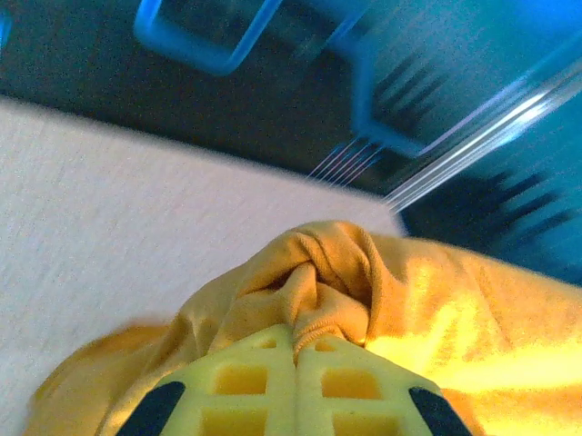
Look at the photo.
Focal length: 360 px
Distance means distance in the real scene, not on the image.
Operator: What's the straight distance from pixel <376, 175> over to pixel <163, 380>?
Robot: 30.2 inches
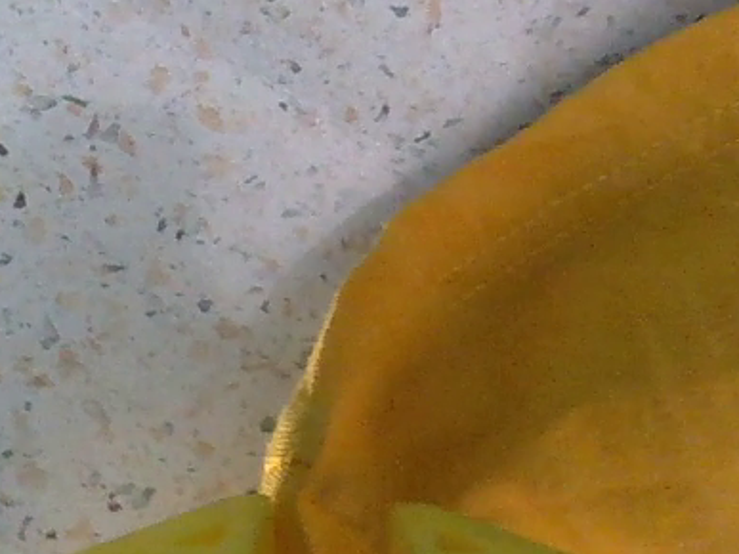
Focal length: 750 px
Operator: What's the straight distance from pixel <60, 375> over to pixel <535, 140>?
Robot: 3.0 inches
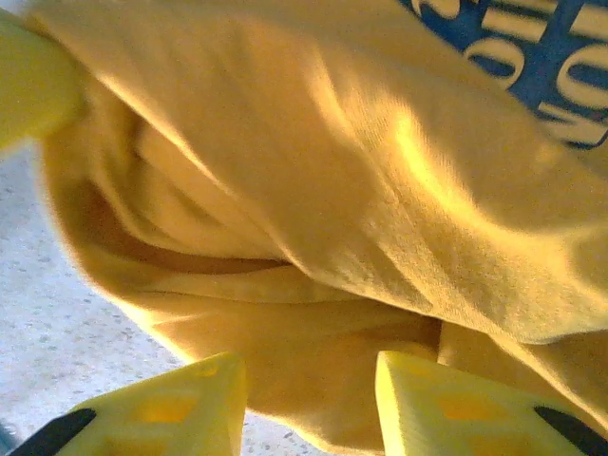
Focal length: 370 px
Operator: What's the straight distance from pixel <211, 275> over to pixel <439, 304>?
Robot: 2.8 inches
